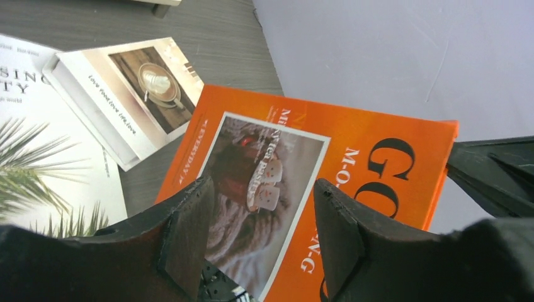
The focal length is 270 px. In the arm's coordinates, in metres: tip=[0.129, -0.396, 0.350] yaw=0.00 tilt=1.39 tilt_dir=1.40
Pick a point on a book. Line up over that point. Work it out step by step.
Book: pixel (128, 85)
Spot straight below the gripper: (115, 237)
Offset right in the picture: about -0.034 m, ignoring height (the point only appears right of the landing spot because of the viewpoint)
Offset up in the picture: about 0.198 m
Picture right, in the arm's axes = (cos(yaw), sin(yaw)) = (cos(0.00), sin(0.00)) = (1.000, 0.000)
Picture up, in the arm's axes = (-sin(yaw), cos(yaw)) = (0.000, 1.000)
Move = offset right * picture right + offset up * picture up = -0.034 * (1.000, 0.000) + 0.198 * (0.000, 1.000) = (-0.034, 0.198) m
Goal = tip + move = (0.129, -0.396) + (-0.034, 0.198) = (0.095, -0.198) m
Length of the move = sqrt((-0.034)^2 + 0.198^2) = 0.201 m
Lined up before the move (within 0.02 m)? 0.201 >= 0.02, so no
